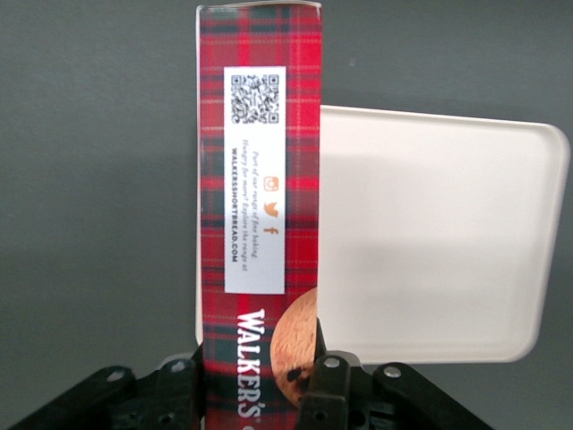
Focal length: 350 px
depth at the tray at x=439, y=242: 38.0 cm.
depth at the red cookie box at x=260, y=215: 11.2 cm.
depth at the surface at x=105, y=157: 32.6 cm.
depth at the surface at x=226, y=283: 11.5 cm.
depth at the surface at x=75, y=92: 31.4 cm.
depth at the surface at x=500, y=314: 39.8 cm.
